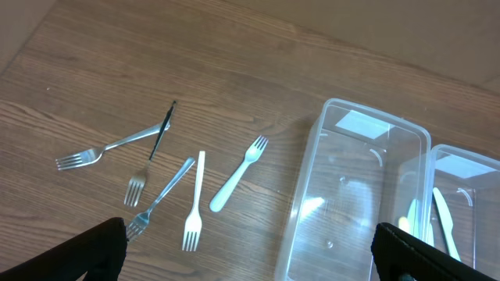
- If the wrist camera were aimed at the white plastic fork at 193,221, which way should it pan to aim at the silver fork at 83,158, right or left?
- left
- Counting pixel rows from the top of the image, which of the metal fork at 139,178 or the white plastic fork at 193,221 has the higher row index?
- the white plastic fork
- After trading the spots of the white handle at 219,200 and the silver fork at 83,158, which way would the silver fork at 83,158 have moved in the picture, right or left?
- right
- Shifting the gripper to the camera's left: is that moving closer to the white handle at 219,200?
- yes
- Would the metal fork at 139,178 survive a crop that discards the left half of the image?
- no
